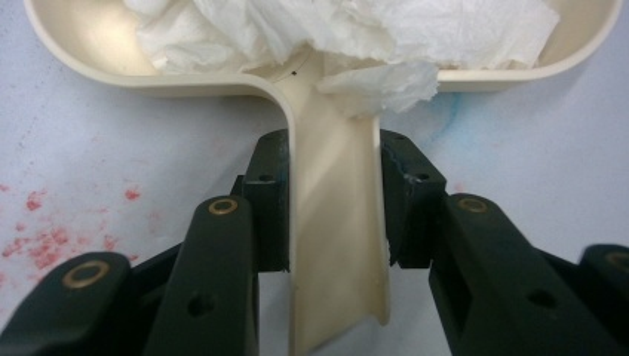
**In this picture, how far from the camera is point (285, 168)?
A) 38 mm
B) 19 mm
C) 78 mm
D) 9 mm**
C) 78 mm

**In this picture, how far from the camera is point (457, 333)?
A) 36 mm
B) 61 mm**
B) 61 mm

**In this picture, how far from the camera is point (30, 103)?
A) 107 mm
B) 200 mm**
A) 107 mm

